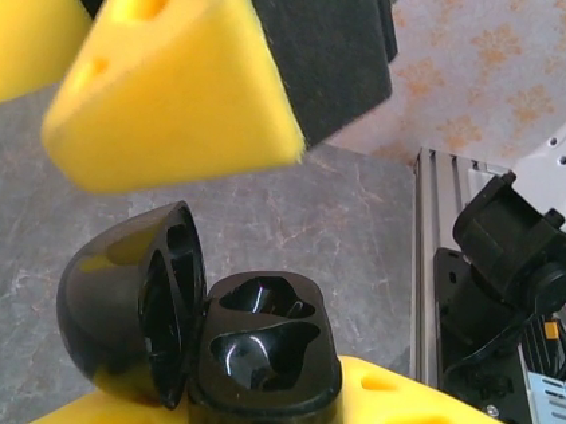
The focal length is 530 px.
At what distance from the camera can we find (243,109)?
0.260ft

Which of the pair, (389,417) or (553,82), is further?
(553,82)

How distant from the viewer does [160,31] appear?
7.2cm

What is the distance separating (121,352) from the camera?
0.060m

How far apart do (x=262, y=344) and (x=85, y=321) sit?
0.025m

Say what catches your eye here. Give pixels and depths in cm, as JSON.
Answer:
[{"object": "open black charging case", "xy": [256, 358], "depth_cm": 7.4}]

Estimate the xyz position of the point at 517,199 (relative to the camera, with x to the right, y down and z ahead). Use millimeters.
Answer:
(170, -10, 391)

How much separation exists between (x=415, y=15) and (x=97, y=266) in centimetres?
64.7

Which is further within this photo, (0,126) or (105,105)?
(0,126)

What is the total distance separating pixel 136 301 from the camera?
0.060 meters

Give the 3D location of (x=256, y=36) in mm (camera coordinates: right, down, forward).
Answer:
(-4, -24, 73)

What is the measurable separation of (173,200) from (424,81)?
360 mm

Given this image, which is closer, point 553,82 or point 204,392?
point 204,392

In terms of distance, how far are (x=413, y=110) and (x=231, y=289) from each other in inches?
26.07

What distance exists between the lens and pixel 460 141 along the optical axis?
0.721 metres

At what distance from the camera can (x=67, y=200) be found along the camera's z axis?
0.518 m

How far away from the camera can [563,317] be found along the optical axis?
0.521 m

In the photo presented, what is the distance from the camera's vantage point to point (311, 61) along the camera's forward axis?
8.4 cm
